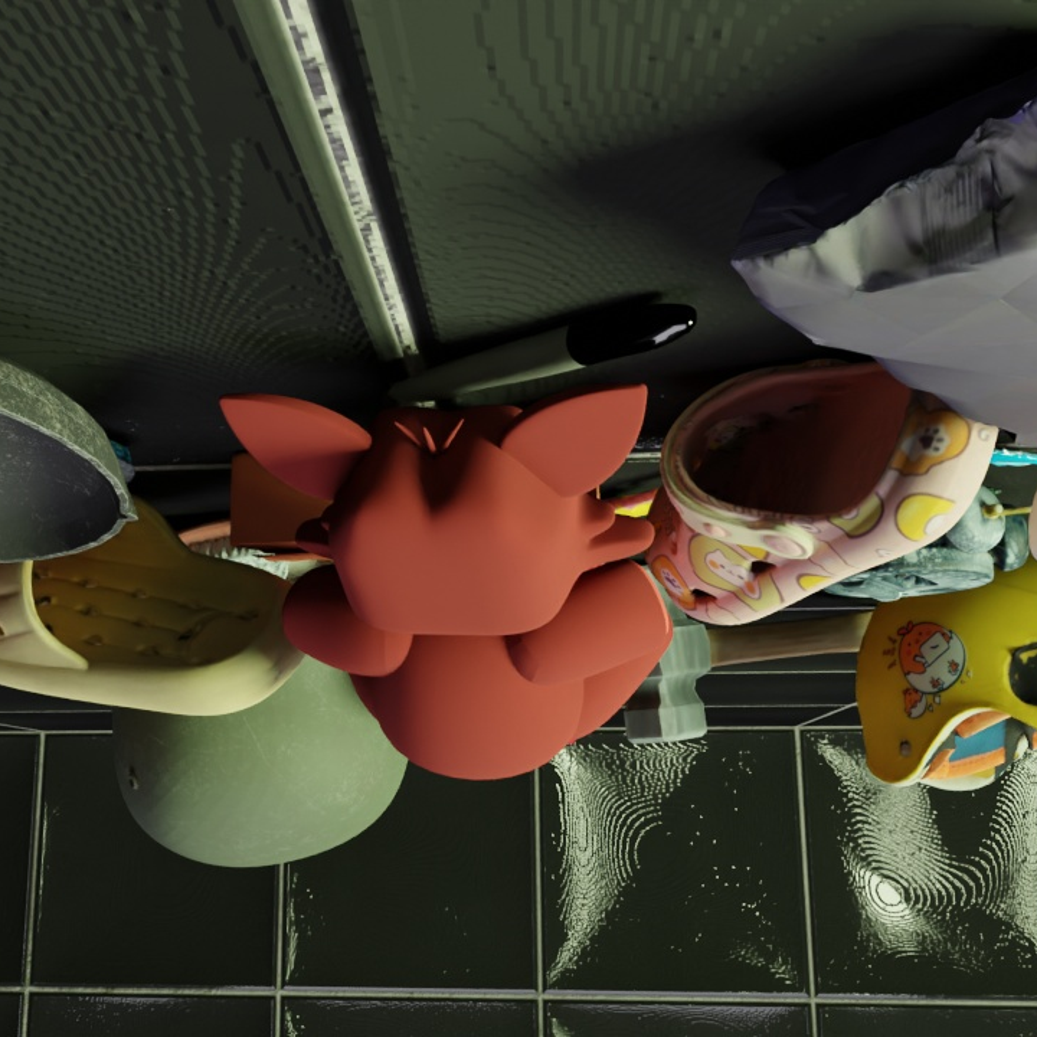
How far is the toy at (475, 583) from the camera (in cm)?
53.3
